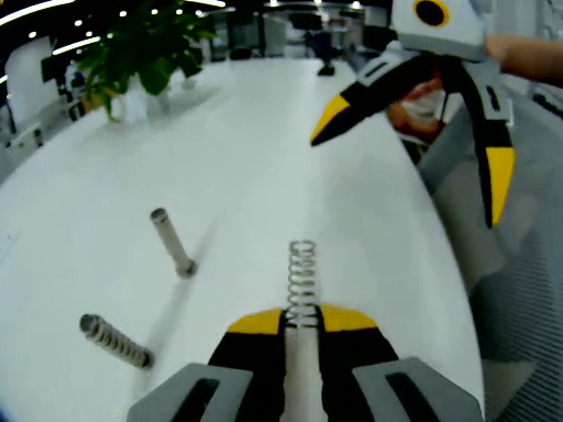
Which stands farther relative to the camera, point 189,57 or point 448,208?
point 189,57

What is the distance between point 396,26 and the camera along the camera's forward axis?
12.7 cm

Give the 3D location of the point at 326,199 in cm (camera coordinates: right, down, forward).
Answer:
(4.3, -1.1, 22.4)

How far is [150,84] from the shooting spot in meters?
0.382

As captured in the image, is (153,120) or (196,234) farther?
(153,120)

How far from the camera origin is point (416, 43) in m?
0.130

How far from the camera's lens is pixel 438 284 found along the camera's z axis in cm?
14.3

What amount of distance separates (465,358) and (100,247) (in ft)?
1.045

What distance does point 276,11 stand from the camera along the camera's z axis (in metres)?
3.735

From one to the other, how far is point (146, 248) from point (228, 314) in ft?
0.329

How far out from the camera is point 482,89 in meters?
0.101

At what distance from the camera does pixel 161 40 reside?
1.125 ft

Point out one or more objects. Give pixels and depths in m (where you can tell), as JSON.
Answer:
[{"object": "bare pin", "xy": [170, 243], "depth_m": 0.141}, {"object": "spring", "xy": [116, 340]}]

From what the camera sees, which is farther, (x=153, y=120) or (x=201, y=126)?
(x=153, y=120)

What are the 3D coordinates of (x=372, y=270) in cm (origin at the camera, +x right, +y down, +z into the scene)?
(6.7, 4.5, 16.0)

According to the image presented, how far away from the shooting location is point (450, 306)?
12.7 cm

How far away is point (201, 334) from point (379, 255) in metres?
0.142
